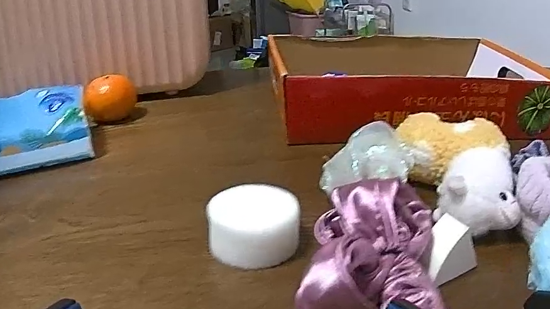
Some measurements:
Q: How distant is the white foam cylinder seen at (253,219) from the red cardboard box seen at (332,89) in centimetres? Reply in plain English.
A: Looks like 19.9 centimeters.
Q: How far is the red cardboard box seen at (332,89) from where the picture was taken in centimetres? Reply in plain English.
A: 43.6 centimeters.
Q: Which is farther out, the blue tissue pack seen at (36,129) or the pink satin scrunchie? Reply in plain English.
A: The blue tissue pack, it's more distant.
